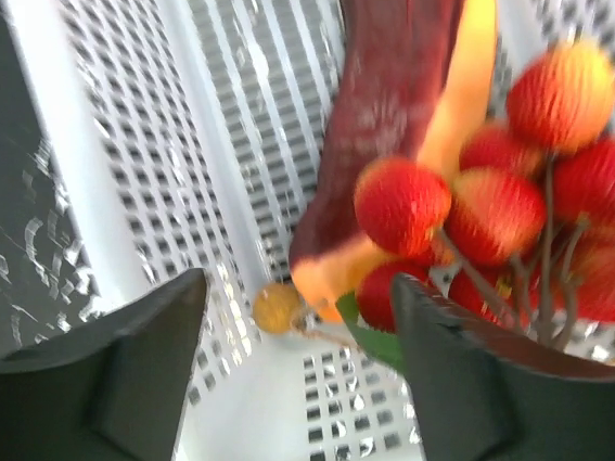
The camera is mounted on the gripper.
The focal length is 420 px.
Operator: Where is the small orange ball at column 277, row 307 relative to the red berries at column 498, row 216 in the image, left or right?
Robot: Left
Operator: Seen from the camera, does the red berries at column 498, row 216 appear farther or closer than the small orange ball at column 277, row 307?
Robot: Closer
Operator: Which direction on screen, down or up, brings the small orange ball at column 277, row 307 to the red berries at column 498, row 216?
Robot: Up
